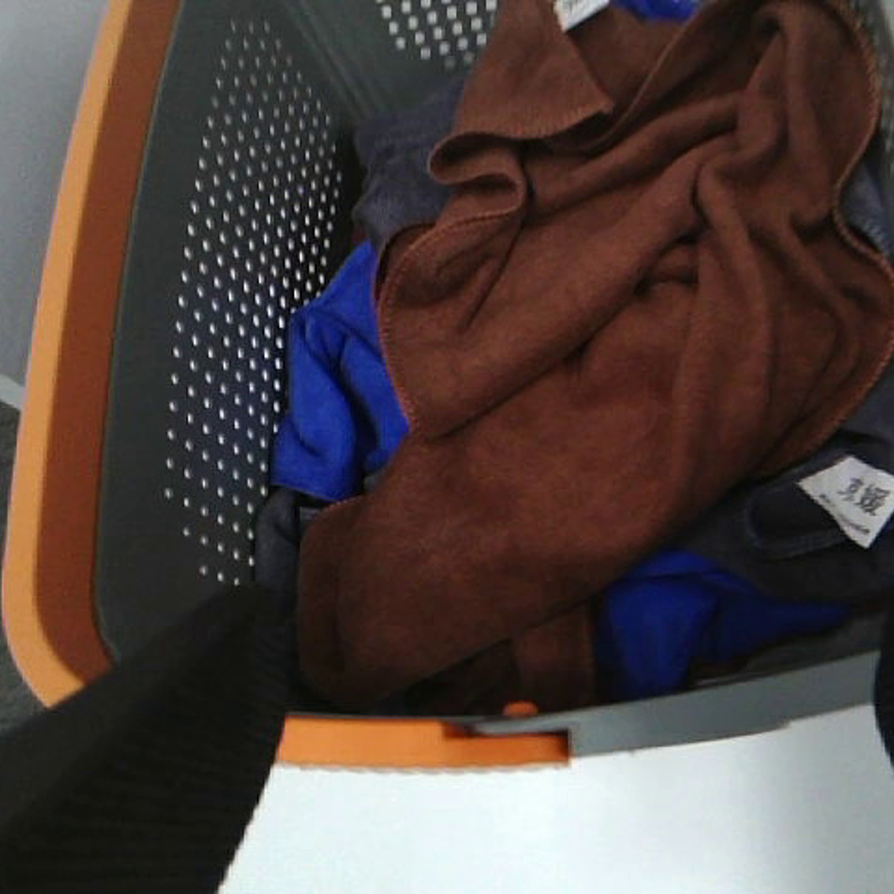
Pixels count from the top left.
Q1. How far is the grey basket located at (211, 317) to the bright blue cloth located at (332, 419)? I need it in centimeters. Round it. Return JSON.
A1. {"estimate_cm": 6}

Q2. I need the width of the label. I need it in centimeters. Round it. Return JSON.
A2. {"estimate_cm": 3}

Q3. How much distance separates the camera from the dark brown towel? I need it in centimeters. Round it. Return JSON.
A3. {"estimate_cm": 32}

